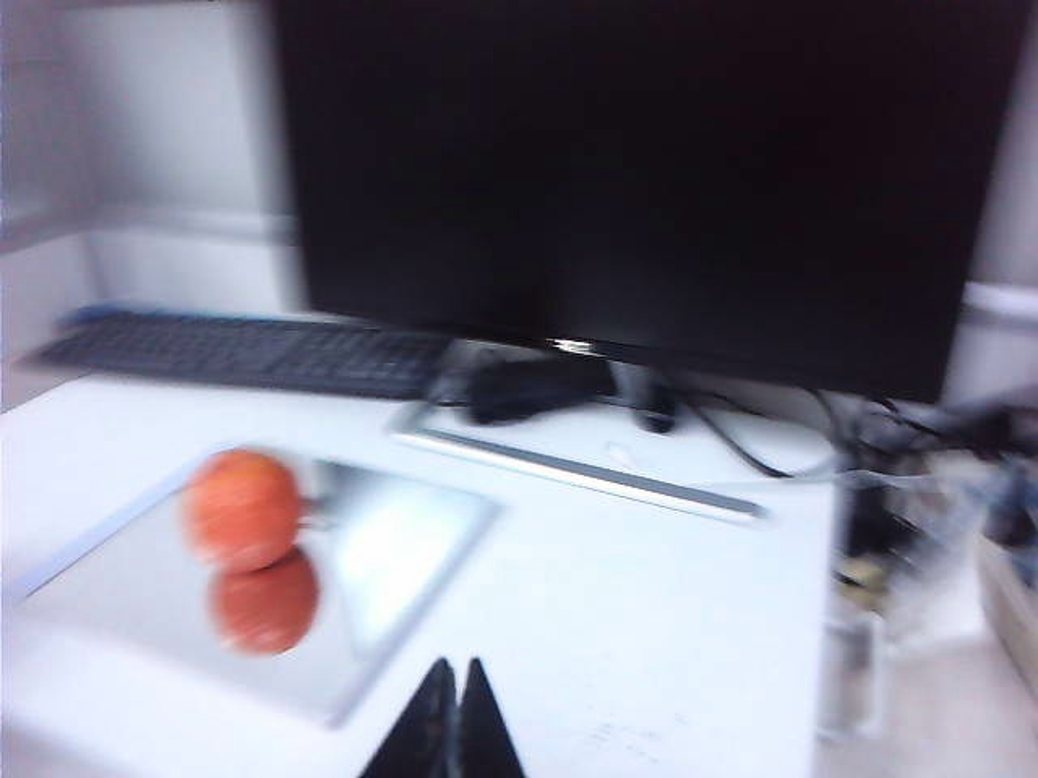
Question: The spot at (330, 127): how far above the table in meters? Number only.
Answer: 0.244

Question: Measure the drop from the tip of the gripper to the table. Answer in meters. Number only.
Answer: 0.245

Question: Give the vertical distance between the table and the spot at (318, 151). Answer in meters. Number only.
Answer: 0.225

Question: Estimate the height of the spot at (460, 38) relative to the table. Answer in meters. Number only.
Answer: 0.305

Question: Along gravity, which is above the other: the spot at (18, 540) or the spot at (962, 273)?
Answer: spot at (962, 273)

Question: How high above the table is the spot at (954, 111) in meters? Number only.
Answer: 0.265

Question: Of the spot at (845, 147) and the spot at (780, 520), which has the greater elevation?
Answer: spot at (845, 147)

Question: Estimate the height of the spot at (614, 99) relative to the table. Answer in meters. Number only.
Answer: 0.269

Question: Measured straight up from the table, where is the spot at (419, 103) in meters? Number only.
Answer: 0.264

